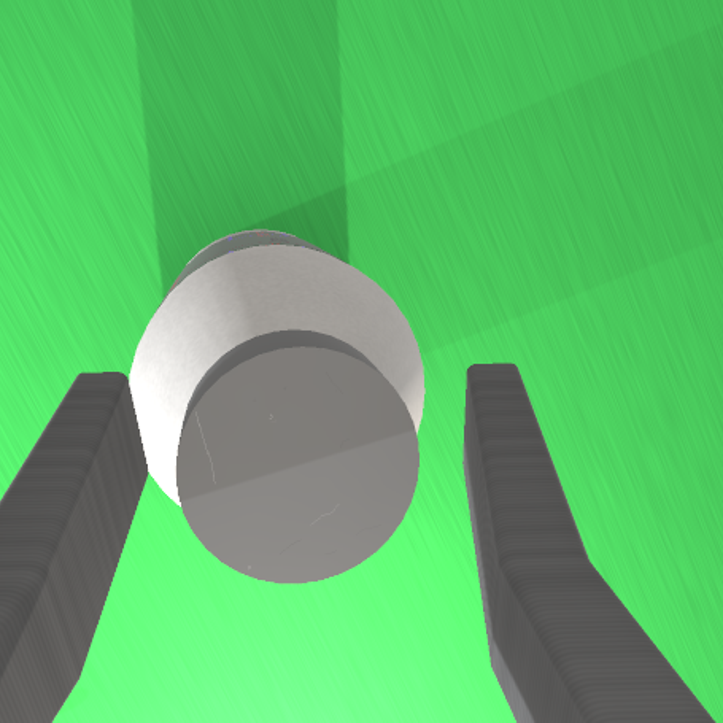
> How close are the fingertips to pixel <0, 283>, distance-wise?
about 0.138 metres
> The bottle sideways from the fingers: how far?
left by 0.003 metres
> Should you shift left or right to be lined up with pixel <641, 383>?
right
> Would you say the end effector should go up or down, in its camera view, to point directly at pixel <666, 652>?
down
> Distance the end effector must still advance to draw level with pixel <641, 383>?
about 0.114 metres
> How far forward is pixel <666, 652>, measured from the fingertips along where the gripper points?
about 0.079 metres
